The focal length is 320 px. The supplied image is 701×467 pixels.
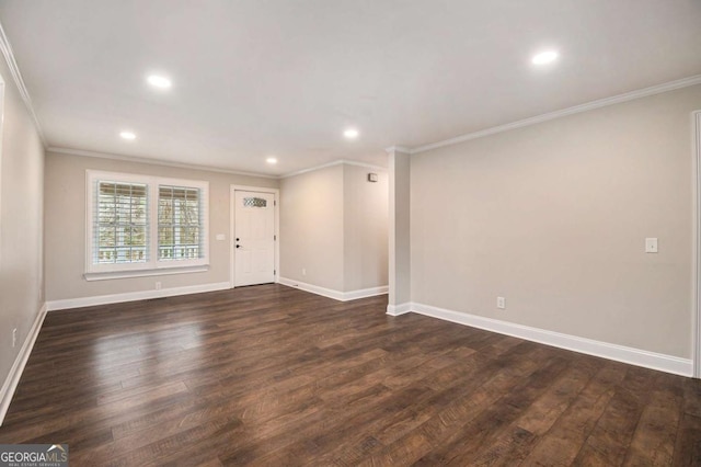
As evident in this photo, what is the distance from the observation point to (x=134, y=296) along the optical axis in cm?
557

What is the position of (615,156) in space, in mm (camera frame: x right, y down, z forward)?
(2512, -733, 3078)

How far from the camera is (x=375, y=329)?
160 inches

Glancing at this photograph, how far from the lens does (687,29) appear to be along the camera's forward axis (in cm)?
203

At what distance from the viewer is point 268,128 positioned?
3.98 meters

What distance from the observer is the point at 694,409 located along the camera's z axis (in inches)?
88.6

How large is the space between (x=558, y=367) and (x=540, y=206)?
5.44 ft

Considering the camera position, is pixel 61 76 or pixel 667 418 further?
pixel 61 76

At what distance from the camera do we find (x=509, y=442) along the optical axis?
1.92m

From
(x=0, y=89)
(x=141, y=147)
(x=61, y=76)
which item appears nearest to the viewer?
(x=0, y=89)

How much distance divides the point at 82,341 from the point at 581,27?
17.3 feet

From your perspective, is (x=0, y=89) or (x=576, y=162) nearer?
(x=0, y=89)

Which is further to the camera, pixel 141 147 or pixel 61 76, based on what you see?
pixel 141 147

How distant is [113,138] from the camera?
14.6ft

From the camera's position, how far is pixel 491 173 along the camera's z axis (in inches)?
158

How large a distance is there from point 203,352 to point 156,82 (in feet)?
8.36

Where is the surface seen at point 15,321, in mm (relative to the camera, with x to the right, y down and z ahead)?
(-2766, 729, 2680)

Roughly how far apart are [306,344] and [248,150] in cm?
315

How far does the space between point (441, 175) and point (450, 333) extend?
2.13 metres

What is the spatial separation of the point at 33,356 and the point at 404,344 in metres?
3.68

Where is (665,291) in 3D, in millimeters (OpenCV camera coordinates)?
(2755, 503, 2836)

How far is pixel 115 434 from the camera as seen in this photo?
1968 mm

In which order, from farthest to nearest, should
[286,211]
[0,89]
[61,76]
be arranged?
[286,211], [61,76], [0,89]
